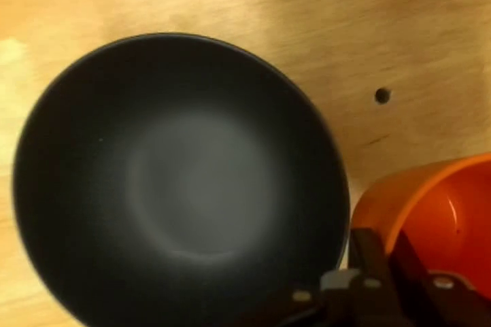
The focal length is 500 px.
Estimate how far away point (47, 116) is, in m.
0.256
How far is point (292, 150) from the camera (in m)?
0.301
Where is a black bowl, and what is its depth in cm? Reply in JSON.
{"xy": [181, 192], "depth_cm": 31.8}
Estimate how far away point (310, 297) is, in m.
0.122
